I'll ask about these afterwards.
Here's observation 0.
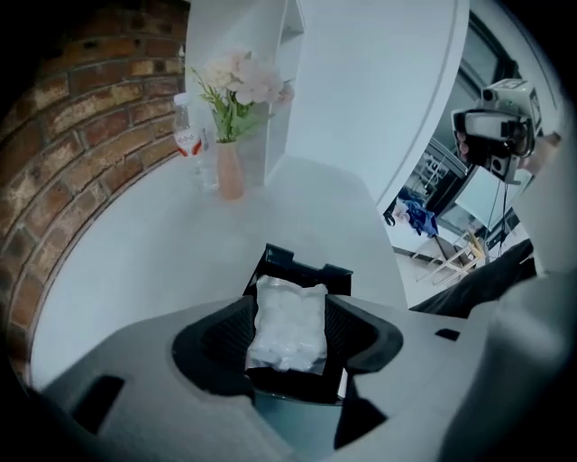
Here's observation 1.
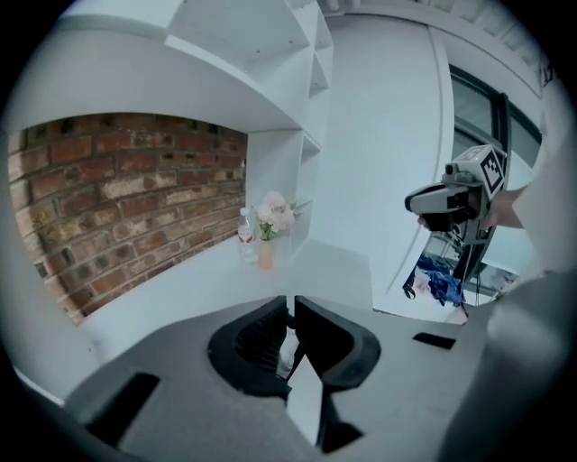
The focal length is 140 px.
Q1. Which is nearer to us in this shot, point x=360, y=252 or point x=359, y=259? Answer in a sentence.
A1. Between point x=360, y=252 and point x=359, y=259, the one closer to the camera is point x=359, y=259.

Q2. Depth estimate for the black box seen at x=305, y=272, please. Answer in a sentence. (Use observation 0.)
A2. The z-distance from the camera to the black box seen at x=305, y=272 is 197 mm.

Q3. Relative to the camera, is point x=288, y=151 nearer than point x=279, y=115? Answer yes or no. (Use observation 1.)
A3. no

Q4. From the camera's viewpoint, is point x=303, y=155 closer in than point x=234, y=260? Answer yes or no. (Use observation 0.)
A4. no

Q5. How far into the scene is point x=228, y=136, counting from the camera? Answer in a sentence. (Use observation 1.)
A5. Point x=228, y=136 sits 462 mm from the camera.

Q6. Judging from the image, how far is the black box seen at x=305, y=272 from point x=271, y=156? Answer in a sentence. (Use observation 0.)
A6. The black box seen at x=305, y=272 and point x=271, y=156 sit about 372 mm from each other.

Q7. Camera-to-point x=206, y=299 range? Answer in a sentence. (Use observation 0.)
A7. Relative to the camera, point x=206, y=299 sits at a depth of 165 mm.

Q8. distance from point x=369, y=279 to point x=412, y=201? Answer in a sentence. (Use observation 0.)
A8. The vector from point x=369, y=279 to point x=412, y=201 has a length of 1513 mm.

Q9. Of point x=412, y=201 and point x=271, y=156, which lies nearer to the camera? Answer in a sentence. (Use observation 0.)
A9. Of point x=412, y=201 and point x=271, y=156, nearest the camera position is point x=271, y=156.

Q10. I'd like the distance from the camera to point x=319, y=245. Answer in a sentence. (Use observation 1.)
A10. The distance between the lens and point x=319, y=245 is 750 mm.

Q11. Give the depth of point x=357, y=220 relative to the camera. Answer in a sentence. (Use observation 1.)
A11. Point x=357, y=220 is at a depth of 915 mm.

